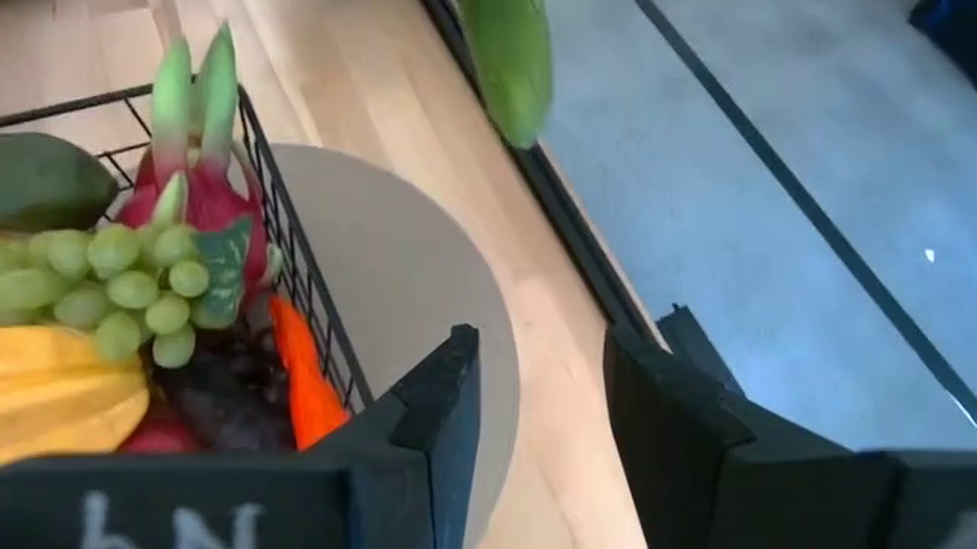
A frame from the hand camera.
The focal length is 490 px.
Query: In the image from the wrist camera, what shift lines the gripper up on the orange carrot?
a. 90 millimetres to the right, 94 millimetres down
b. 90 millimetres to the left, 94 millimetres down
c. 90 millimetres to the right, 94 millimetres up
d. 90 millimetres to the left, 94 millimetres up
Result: b.
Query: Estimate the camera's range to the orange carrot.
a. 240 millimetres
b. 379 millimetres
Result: a.
